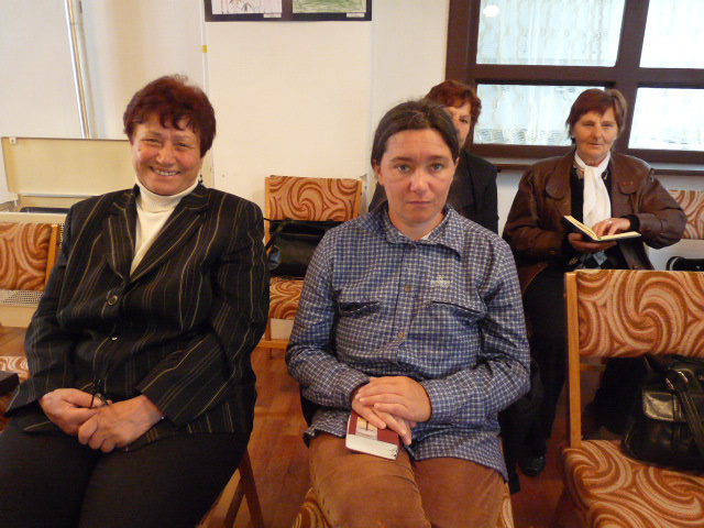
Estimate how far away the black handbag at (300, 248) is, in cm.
232.4
